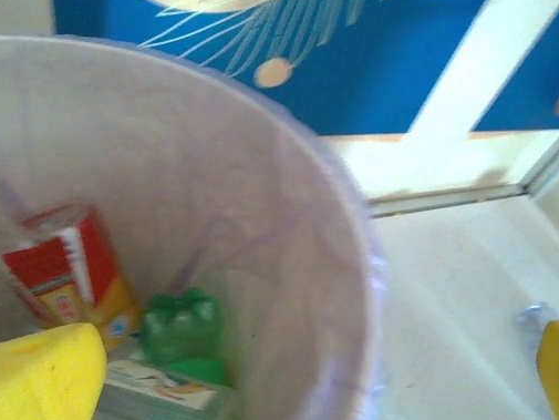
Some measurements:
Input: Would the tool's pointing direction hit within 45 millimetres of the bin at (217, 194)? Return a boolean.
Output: false
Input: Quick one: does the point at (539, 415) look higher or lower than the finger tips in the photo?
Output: lower
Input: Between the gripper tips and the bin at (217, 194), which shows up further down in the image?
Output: the gripper tips
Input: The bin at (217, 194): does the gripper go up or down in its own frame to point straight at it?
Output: down
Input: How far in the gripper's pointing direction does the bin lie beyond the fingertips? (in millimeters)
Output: 183 millimetres
